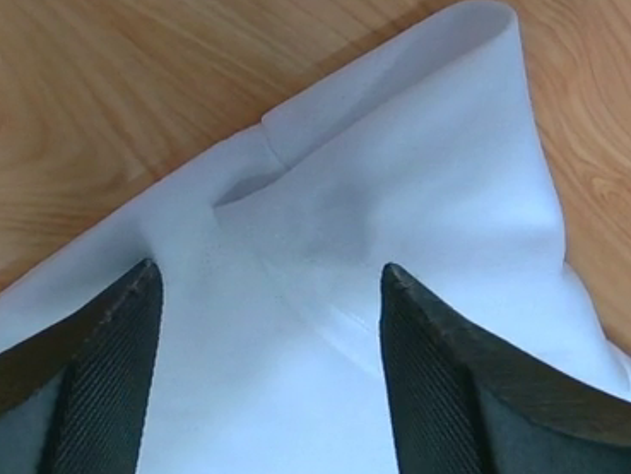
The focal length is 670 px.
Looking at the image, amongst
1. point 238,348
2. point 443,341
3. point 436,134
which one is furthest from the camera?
point 238,348

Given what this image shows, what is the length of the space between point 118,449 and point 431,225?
97 millimetres

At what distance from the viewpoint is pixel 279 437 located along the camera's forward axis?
0.213 metres

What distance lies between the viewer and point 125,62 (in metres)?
0.119

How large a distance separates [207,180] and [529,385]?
8.0 centimetres

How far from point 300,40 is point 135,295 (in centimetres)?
5.8

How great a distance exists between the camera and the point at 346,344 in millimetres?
195

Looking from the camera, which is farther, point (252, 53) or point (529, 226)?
point (529, 226)

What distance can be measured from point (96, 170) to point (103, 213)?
0.011m

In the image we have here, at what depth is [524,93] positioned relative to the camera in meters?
0.155

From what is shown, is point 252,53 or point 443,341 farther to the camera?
point 252,53

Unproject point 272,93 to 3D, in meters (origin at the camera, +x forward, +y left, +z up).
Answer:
(0.135, 0.009, 0.029)

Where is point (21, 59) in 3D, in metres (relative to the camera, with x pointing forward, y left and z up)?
(0.111, 0.051, 0.031)

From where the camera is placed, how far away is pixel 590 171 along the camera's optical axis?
0.619 feet

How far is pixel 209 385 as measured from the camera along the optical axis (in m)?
0.186

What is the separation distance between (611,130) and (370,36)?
0.083 metres

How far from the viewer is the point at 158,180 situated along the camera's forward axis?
0.451 ft

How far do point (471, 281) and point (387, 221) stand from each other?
40 mm

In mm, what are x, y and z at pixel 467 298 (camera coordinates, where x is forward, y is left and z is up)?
(197, -44, -17)

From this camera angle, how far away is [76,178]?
130mm

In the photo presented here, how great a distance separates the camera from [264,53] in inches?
5.06

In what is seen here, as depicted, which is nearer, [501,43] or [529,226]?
[501,43]

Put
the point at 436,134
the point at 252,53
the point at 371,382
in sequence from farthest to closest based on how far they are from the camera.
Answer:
the point at 371,382 → the point at 436,134 → the point at 252,53
